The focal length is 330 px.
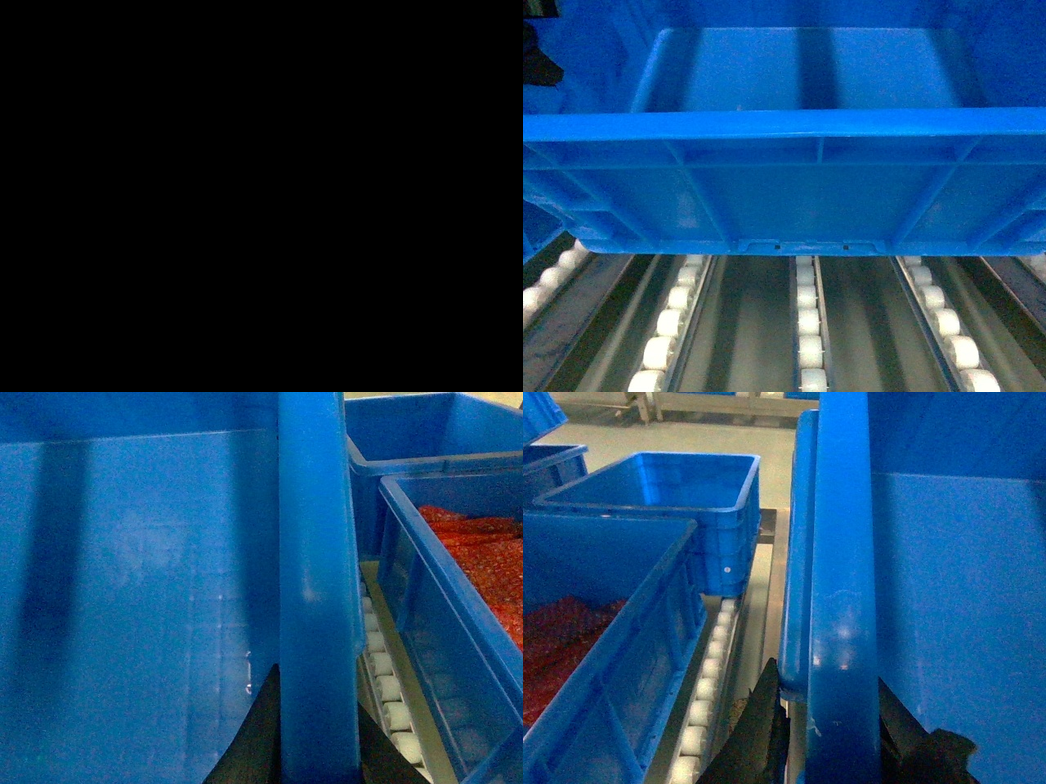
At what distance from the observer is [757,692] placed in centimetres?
8.0

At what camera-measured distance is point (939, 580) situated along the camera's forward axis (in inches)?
10.02

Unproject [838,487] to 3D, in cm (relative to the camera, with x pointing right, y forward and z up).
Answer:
(1.3, 8.9, 2.9)

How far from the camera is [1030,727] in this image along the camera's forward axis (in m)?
0.230

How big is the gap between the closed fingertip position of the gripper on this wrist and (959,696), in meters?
0.165

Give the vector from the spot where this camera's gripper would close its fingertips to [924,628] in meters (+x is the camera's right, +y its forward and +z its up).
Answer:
(0.090, 0.145, -0.002)

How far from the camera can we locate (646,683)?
0.312 metres

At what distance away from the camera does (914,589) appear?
0.255 meters

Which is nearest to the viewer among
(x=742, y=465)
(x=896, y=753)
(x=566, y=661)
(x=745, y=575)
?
(x=896, y=753)

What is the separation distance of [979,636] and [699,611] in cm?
36.4

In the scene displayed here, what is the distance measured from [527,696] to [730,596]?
1.008 feet

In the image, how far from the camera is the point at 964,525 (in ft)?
0.899

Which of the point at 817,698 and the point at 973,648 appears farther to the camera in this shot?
the point at 973,648

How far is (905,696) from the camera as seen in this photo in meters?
0.221

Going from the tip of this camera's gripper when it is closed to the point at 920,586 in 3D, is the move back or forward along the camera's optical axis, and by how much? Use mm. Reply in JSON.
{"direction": "forward", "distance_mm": 154}

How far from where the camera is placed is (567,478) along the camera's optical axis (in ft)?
2.651

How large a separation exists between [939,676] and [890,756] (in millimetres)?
176

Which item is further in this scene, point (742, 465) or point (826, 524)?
point (742, 465)

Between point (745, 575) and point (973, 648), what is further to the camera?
point (745, 575)

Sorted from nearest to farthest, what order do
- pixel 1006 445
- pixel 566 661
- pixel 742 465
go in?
pixel 1006 445 < pixel 566 661 < pixel 742 465

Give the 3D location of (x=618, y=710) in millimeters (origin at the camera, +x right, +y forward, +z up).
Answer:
(-136, 258, -91)

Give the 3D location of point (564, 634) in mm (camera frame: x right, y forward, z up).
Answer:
(-329, 475, -58)

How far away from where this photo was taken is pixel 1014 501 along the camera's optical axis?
0.282m

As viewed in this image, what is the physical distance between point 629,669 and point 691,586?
178 millimetres

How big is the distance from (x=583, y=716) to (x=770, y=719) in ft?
0.692

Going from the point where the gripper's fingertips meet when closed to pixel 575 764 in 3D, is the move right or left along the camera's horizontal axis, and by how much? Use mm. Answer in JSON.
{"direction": "left", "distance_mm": 146}

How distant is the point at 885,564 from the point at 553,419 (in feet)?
2.955
